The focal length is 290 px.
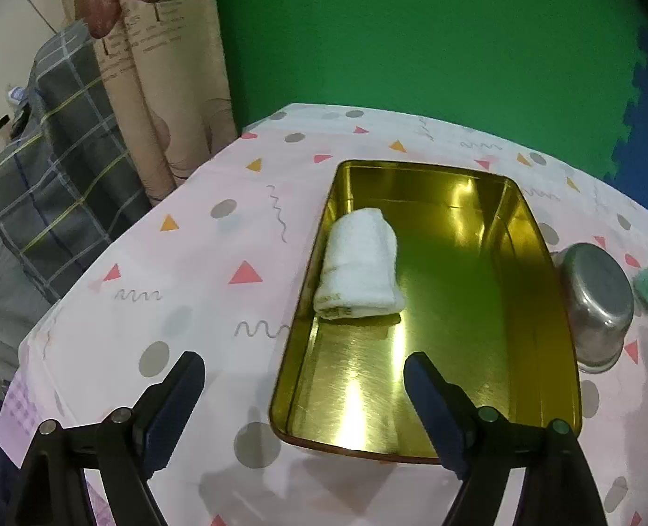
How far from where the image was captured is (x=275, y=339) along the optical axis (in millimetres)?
202

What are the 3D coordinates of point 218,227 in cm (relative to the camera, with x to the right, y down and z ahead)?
(-11.0, -3.8, 28.8)

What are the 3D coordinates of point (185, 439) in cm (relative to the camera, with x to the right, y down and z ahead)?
(-9.3, 12.0, 15.3)

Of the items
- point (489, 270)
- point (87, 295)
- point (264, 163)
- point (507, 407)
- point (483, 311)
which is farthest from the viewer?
point (264, 163)

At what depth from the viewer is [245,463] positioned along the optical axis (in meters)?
0.145

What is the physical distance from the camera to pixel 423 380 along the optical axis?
0.305 feet

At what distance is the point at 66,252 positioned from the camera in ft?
1.541

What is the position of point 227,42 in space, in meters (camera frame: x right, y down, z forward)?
(-0.200, -0.491, 0.472)

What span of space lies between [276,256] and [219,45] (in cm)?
47.1

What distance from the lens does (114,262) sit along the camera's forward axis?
273 mm

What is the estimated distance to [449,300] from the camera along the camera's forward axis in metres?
0.207

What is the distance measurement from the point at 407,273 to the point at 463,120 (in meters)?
0.342

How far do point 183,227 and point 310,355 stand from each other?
212 mm

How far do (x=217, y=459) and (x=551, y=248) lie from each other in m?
0.347

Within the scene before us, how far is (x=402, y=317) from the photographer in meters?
0.203

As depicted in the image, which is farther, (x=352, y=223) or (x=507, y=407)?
(x=352, y=223)

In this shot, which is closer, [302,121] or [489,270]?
[489,270]

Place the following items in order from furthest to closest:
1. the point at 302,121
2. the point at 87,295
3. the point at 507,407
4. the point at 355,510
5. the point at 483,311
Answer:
the point at 302,121 > the point at 87,295 > the point at 483,311 > the point at 507,407 > the point at 355,510

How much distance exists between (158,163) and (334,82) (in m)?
0.348

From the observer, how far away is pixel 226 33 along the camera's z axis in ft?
1.493

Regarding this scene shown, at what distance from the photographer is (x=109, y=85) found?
0.965ft

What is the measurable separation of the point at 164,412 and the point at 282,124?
1.561 ft

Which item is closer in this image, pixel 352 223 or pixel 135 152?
pixel 352 223
